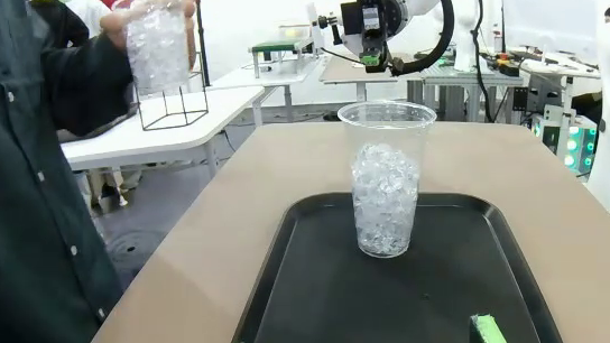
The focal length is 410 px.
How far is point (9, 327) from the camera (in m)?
0.30
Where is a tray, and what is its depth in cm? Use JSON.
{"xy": [357, 336], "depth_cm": 33.2}
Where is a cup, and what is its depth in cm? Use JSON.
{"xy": [386, 130], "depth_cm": 34.2}
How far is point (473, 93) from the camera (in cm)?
218.9
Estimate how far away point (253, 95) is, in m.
1.18
